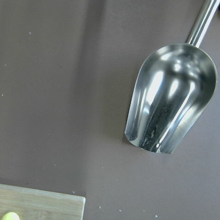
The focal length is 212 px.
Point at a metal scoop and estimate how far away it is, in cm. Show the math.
Pixel: (171, 98)
Edge pixels: (143, 63), (216, 84)
Apparent span = sqrt((216 - 143)^2 + (84 - 63)^2) = 76 px
Real span: about 9.3 cm
Distance from the camera = focal length * real span / apparent span = 212 * 9.3 / 76 = 25.9 cm
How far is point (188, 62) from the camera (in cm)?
27.1
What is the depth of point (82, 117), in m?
0.302
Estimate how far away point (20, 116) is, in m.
0.300
